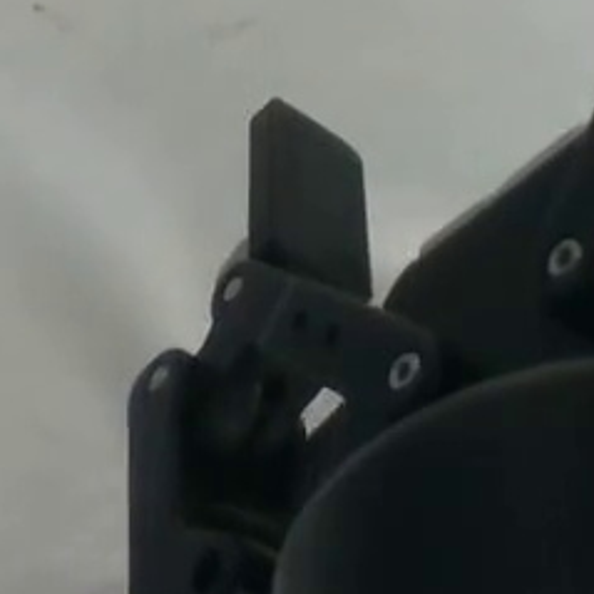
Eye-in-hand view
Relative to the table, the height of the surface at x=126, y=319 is 0 mm.
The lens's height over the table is 282 mm.
